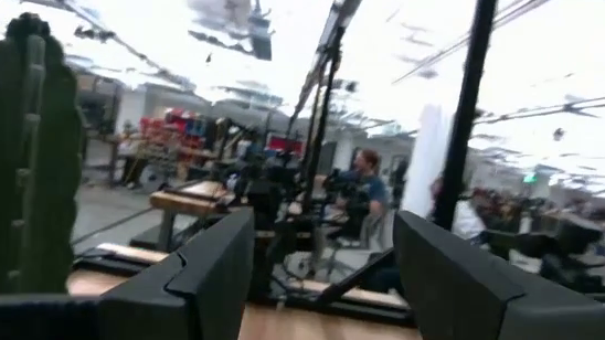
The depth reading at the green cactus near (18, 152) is 217 millimeters.
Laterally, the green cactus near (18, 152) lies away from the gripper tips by 181 millimeters to the left.
